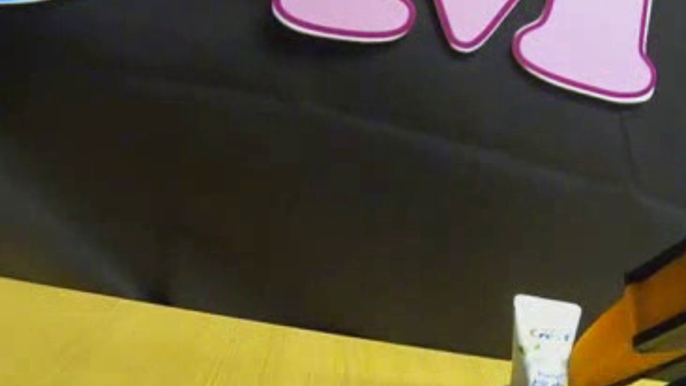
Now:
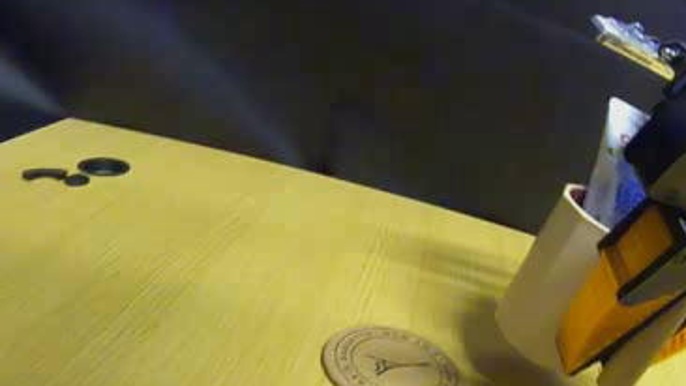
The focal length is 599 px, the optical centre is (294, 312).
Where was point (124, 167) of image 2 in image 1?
out of view
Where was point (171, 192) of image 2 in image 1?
[11, 337]
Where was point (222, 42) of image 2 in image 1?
[37, 172]
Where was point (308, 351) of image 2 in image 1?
out of view
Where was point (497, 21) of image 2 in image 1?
[309, 122]
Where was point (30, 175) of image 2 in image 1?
out of view
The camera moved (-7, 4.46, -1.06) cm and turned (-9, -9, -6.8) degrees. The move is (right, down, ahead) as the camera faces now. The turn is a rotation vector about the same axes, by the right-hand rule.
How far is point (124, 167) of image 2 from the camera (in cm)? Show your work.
Same point in image 1: out of view, so can't triangulate
Depth ≈ 55.5 cm
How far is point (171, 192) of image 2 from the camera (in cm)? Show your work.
Same point in image 1: (11, 337)
Lens distortion: too large to triangulate
Depth ≈ 52.5 cm
